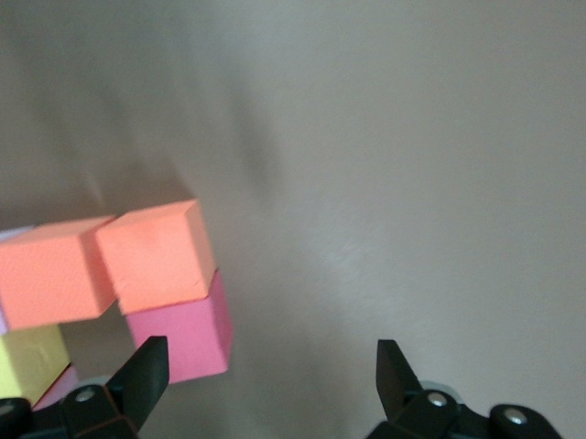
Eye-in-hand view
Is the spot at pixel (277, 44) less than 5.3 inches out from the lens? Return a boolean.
False
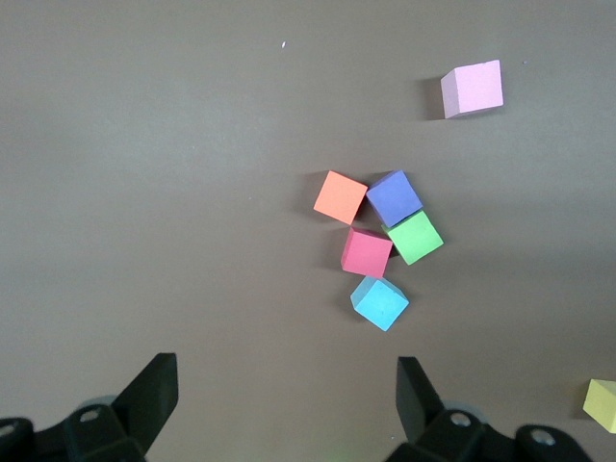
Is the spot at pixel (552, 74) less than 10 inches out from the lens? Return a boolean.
False
